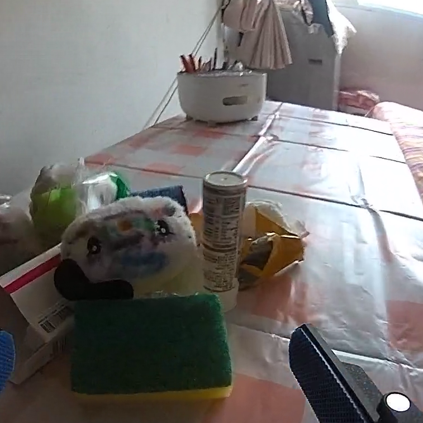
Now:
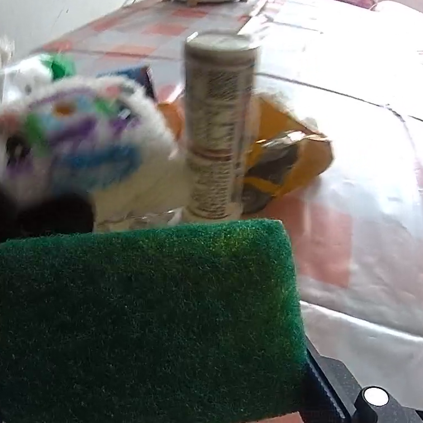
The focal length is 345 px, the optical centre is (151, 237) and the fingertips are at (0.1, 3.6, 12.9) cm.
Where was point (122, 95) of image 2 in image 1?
[164, 216]
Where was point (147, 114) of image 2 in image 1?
[178, 230]
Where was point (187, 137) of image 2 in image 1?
[204, 240]
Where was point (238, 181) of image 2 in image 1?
[237, 266]
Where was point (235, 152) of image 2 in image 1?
[238, 245]
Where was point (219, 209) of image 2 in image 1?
[228, 284]
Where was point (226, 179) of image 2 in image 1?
[234, 262]
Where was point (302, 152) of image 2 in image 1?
[276, 247]
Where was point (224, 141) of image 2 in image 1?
[233, 238]
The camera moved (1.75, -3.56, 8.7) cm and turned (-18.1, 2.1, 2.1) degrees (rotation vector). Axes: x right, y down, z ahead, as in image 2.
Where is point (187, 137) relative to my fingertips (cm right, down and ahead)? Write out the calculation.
Same point in image 1: (204, 240)
Lens distortion: too large to triangulate
Depth ≈ 13.6 cm
Right of the camera ≈ 1.5 cm
Down from the camera ≈ -4.1 cm
Offset = (right, down, depth) − fingertips = (1.5, -4.1, 13.6) − (0.1, 3.6, 12.9) = (1.4, -7.7, 0.7) cm
Between the fingers? no
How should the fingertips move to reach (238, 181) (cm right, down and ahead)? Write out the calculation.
Same point in image 1: (237, 266)
Lens distortion: too large to triangulate
Depth ≈ 15.1 cm
Right of the camera = (x − centre x) × depth / focal length = (238 − 151) × 15.1 / 345 = 3.8 cm
Down from the camera = (y − centre y) × depth / focal length = (181 − 237) × 15.1 / 345 = -2.5 cm
Offset = (right, down, depth) − fingertips = (3.8, -2.5, 15.1) − (0.1, 3.6, 12.9) = (3.7, -6.1, 2.2) cm
Between the fingers? no
